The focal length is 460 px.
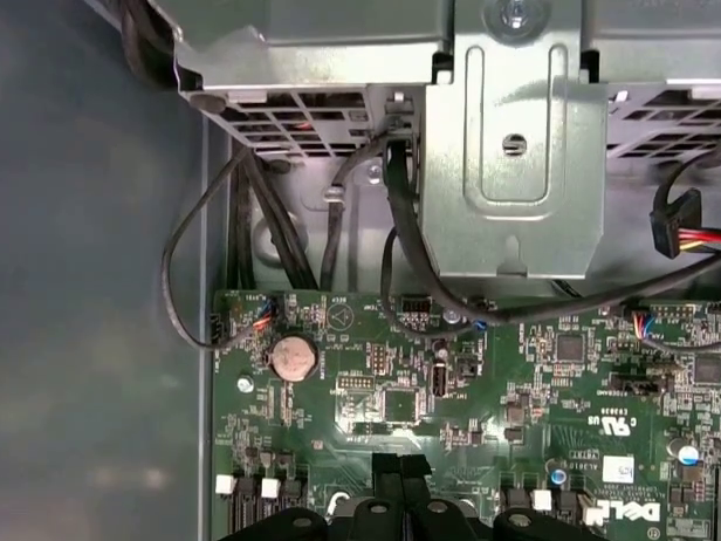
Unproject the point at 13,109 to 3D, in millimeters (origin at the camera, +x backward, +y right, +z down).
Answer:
(-112, -84, -39)

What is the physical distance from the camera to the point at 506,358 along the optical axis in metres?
0.204

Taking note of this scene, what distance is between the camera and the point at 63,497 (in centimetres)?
12.8

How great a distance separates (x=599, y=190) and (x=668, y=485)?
6.09 inches

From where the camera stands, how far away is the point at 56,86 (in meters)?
0.125

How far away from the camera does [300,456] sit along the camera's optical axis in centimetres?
21.4

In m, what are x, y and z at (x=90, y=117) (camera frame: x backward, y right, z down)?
(-0.138, -0.080, -0.045)

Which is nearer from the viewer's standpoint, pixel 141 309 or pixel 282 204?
pixel 141 309

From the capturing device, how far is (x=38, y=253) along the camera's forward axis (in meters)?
0.120

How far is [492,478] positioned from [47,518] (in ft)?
0.548

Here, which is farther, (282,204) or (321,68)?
(282,204)

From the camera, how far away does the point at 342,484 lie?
0.212m

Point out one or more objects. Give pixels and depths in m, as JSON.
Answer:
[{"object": "grey metal cage", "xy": [512, 166], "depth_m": 0.124}, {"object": "small sticker", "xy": [617, 468], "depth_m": 0.199}, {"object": "coin battery", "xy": [293, 357], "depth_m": 0.207}]

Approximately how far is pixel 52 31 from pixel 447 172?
0.112 m

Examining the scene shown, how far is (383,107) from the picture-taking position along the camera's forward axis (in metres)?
0.147

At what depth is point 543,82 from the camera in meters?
0.123

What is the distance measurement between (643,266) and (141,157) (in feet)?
0.711

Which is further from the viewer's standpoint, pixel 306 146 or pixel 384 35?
pixel 306 146
